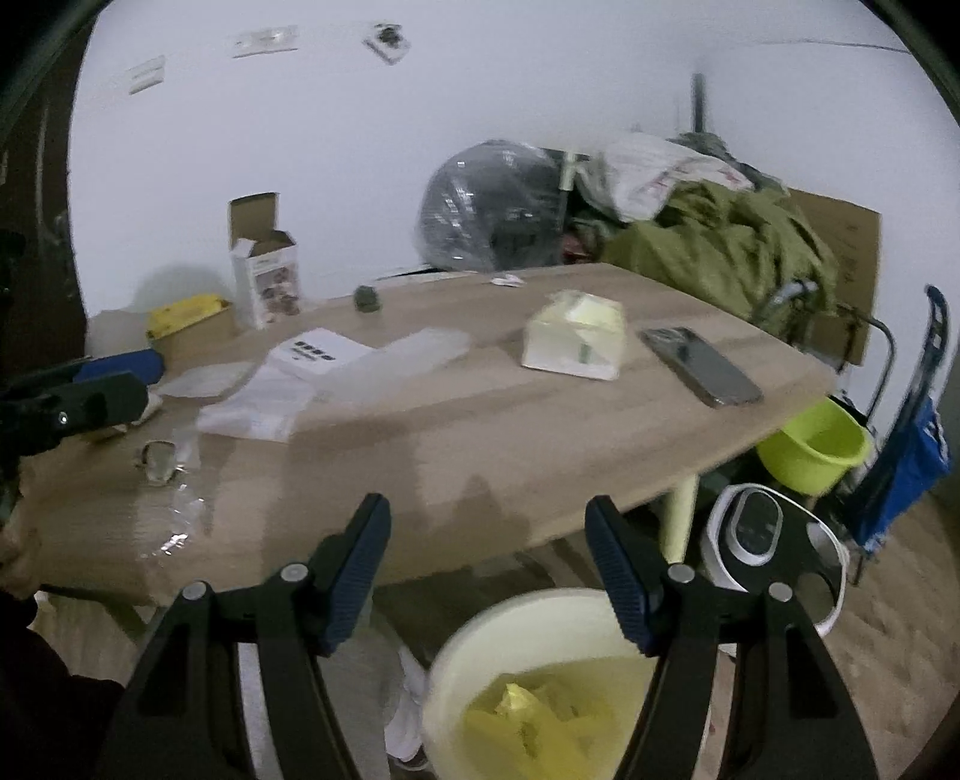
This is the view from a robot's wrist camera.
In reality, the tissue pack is 0.095 m wide.
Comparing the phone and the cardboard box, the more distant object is the cardboard box.
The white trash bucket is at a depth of 0.308 m.
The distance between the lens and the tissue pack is 0.326 m.
